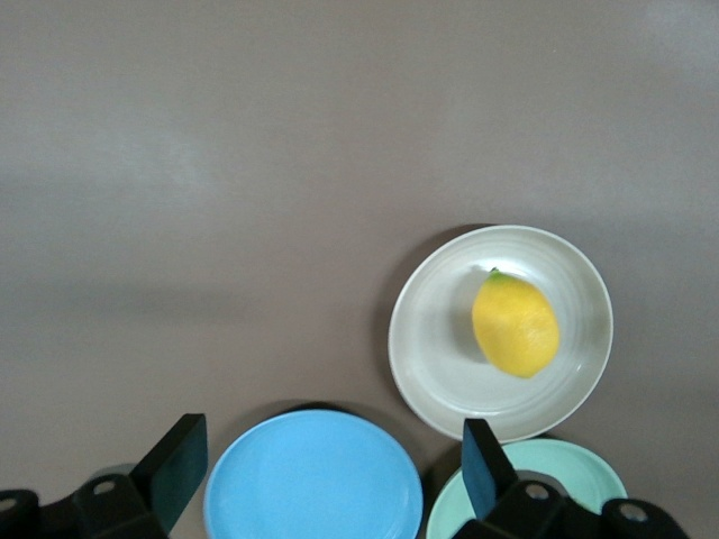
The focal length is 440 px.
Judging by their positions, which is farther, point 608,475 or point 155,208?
point 608,475

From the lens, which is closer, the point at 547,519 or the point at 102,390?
the point at 547,519

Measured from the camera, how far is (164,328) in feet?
1.269

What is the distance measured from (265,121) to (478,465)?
316 mm

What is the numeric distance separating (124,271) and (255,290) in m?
0.114

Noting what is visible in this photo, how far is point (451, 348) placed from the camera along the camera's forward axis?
0.394 metres

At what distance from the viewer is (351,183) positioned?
14.64 inches

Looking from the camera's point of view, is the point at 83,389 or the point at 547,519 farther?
the point at 83,389

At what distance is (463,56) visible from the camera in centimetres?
35.8

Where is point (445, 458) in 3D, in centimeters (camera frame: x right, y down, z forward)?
(8.0, 17.9, 42.1)

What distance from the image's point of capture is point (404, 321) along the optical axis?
1.248 ft

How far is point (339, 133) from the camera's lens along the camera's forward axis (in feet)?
1.195

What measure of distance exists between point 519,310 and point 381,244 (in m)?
0.127

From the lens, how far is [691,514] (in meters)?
0.445

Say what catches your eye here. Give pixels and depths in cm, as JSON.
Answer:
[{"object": "lemon", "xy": [515, 325], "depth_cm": 33.5}, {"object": "blue plate", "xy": [316, 483], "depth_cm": 40.8}, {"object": "beige plate", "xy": [427, 361], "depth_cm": 39.4}]

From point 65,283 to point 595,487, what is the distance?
52.1cm

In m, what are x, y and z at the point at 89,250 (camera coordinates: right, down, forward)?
(-0.235, -0.020, 0.371)

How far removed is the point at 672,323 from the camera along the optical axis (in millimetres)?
408
